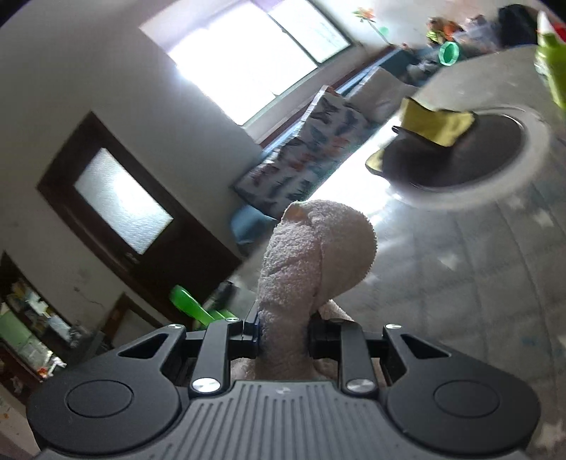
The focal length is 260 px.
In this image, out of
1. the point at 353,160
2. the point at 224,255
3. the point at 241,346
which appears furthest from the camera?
the point at 224,255

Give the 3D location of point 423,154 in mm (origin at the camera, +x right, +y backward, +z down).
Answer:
(240, -381, -155)

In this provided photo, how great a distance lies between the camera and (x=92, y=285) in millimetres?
1874

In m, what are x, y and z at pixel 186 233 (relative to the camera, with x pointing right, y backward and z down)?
(-0.842, -2.214, -0.110)

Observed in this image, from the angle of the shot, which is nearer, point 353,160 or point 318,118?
point 353,160

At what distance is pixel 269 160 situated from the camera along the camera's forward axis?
1844 mm

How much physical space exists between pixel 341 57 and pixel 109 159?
9.157 feet

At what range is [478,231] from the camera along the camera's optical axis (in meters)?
0.22

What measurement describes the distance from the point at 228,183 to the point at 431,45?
7.853ft

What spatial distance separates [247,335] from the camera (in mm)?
94

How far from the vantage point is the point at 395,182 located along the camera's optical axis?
414 millimetres

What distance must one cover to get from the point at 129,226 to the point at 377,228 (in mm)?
2338

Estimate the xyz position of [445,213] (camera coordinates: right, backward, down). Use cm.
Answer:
(20.1, -27.8, -3.9)

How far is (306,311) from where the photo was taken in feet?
0.32

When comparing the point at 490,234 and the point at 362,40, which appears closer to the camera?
the point at 490,234

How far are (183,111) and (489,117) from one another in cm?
201.2

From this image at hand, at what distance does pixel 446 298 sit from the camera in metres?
0.21

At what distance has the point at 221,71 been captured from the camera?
7.841 feet

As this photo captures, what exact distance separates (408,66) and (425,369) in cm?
287.1

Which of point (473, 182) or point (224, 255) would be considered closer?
point (473, 182)

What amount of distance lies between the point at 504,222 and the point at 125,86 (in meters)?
2.39

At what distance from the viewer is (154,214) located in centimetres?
218.0

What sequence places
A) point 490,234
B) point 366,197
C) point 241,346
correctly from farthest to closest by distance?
point 366,197 > point 490,234 > point 241,346
